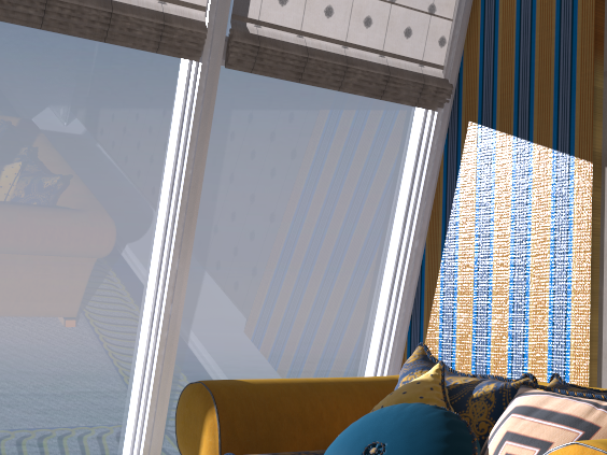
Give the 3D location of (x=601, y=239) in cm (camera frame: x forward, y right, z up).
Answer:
(431, 136, -5)

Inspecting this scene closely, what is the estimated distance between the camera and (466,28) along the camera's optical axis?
5.12 m

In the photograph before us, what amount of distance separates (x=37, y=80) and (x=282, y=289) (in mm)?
9234

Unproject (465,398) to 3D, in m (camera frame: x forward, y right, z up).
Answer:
(2.73, 0.47, -0.50)

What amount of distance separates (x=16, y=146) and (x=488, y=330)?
76.0ft

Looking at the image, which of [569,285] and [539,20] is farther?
[539,20]

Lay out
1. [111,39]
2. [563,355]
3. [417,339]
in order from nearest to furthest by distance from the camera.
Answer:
[111,39] → [563,355] → [417,339]

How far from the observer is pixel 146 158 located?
91.1 feet

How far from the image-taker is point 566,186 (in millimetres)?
4468

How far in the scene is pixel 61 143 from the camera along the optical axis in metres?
26.8

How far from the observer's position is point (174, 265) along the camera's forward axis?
175 inches

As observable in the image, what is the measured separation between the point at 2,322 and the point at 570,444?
25455mm

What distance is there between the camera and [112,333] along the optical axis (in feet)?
88.7

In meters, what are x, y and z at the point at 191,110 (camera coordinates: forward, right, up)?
(4.37, -0.50, 0.52)

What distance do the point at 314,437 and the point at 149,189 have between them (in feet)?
82.6

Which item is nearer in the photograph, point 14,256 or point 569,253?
point 569,253

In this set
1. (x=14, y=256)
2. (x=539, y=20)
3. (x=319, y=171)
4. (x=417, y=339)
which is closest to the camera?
(x=539, y=20)

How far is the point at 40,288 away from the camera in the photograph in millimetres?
26188

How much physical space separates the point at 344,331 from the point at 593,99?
2581 cm

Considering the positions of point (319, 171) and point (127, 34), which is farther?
point (319, 171)

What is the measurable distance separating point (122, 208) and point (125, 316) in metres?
3.07

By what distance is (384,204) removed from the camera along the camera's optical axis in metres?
30.4

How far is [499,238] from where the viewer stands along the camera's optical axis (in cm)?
479
